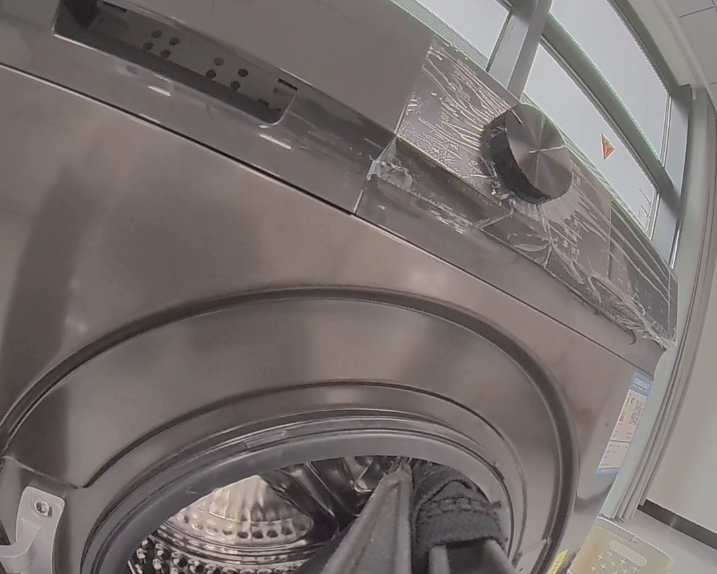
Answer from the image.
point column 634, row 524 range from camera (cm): 131.3
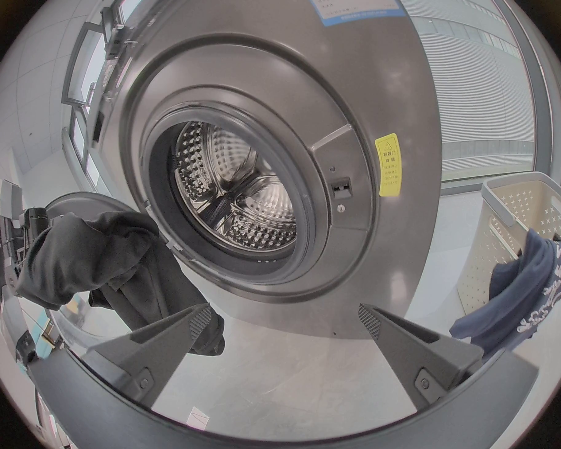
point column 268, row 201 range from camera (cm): 54.9
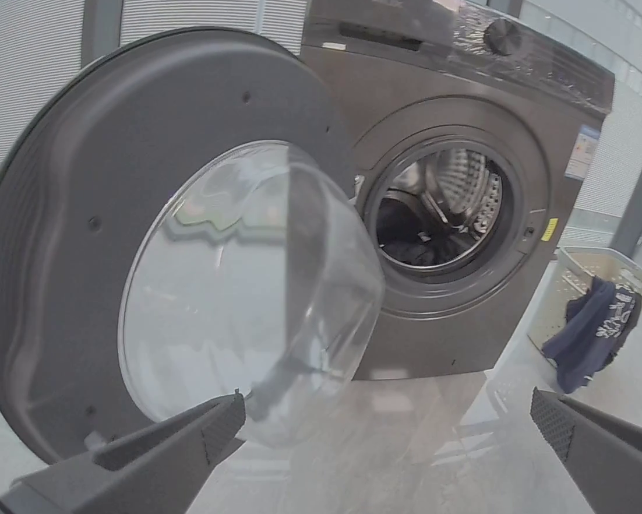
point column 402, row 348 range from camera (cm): 67.9
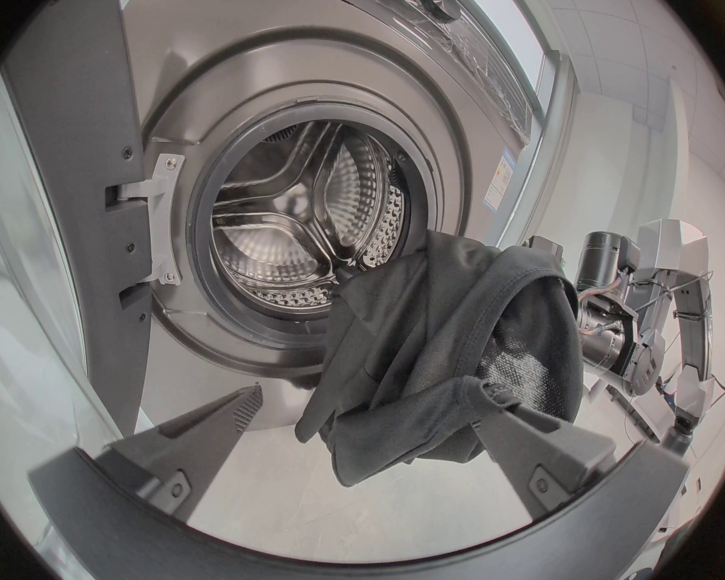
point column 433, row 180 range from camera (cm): 24.3
